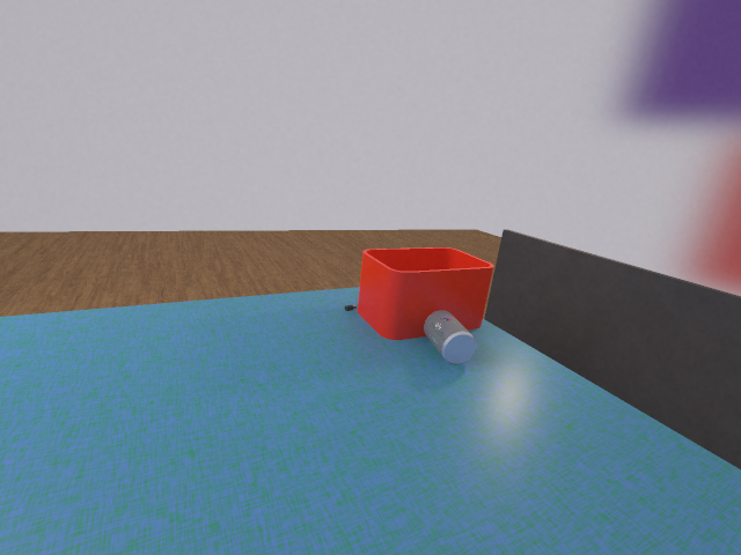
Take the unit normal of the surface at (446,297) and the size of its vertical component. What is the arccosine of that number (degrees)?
90
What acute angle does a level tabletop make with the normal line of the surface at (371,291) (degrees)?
0
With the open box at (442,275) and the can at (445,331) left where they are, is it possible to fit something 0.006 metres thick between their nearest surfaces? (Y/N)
Y
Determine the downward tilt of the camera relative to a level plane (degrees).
18
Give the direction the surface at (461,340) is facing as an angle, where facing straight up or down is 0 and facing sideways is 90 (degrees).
88
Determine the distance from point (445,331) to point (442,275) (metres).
0.135
